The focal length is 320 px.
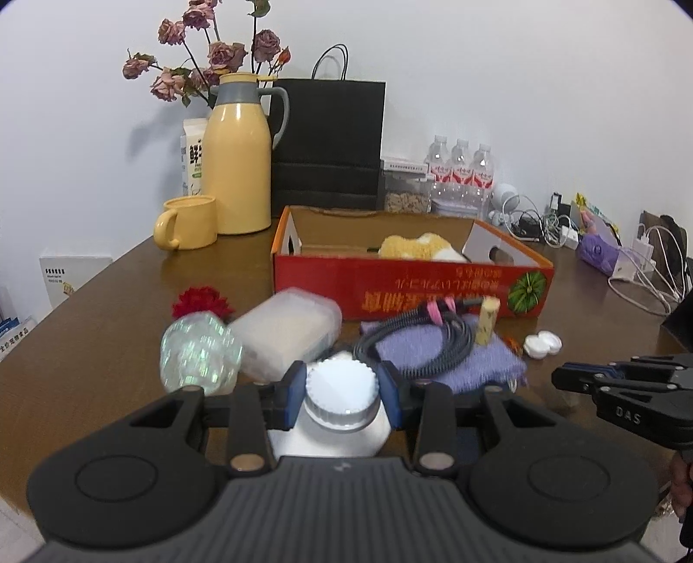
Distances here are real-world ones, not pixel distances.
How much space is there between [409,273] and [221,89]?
1.618 ft

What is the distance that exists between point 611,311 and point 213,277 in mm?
620

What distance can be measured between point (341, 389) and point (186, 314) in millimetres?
207

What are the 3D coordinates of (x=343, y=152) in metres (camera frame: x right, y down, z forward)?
(0.000, -0.298, 0.662)

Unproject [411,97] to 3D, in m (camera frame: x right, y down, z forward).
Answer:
(0.172, -0.485, 0.703)

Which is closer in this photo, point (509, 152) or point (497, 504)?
point (497, 504)

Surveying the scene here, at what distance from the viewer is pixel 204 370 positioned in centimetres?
18.2

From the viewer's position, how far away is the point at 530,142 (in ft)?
2.440

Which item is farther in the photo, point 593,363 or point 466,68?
point 466,68

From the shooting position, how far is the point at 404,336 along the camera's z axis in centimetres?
24.7

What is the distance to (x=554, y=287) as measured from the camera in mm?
465

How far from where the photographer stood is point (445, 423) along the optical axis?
0.076 metres

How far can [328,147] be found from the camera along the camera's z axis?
0.660 m

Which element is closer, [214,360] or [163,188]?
[214,360]

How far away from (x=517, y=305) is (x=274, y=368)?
0.286 m

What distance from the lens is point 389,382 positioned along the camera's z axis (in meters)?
0.120

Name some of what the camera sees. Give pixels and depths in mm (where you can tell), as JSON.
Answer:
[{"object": "white bottle", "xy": [342, 401], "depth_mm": 128}, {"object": "coiled black cable", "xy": [433, 342]}, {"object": "iridescent ball", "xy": [199, 353], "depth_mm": 186}, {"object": "red flower", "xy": [202, 301], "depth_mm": 289}, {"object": "yellow plush toy", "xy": [418, 247], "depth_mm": 411}, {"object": "red cardboard box", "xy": [412, 286], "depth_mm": 317}]

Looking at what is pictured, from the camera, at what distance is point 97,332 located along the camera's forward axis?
270 millimetres
